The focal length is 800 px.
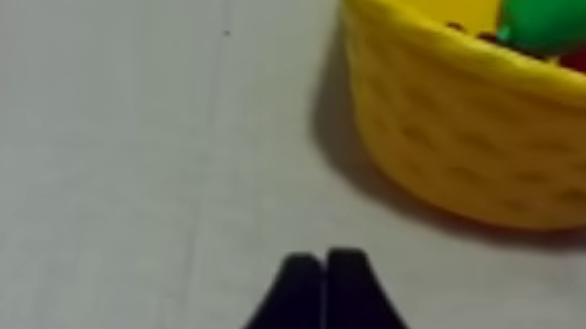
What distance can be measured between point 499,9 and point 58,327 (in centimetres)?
27.8

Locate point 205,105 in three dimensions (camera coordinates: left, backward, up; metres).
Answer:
(0.040, -0.357, 0.026)

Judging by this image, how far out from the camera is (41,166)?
1.064ft

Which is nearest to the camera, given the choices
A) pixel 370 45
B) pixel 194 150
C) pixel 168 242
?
pixel 370 45

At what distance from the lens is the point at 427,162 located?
0.987 ft

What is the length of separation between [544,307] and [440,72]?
0.115m

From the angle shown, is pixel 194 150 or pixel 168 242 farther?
pixel 194 150

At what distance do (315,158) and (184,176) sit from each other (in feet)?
0.187

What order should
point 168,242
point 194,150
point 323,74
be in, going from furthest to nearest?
1. point 323,74
2. point 194,150
3. point 168,242

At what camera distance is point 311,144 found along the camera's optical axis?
35.0cm

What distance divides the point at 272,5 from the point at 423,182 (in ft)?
0.474

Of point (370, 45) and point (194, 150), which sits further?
point (194, 150)

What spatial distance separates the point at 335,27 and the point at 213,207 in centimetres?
13.0

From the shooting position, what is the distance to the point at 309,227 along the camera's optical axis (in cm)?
32.1

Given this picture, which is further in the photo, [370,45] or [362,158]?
[362,158]

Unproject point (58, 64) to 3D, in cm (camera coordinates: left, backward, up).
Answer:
(11.1, -36.3, 4.6)

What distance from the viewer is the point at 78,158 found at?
330 millimetres

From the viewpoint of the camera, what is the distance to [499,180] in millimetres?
293

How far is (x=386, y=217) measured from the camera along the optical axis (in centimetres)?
32.8

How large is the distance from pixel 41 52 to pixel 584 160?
25.1 centimetres

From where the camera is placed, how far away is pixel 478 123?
0.269 m

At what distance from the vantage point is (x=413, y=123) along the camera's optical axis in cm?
28.7

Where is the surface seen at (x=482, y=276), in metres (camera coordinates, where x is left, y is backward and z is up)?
(-0.076, -0.313, -0.046)
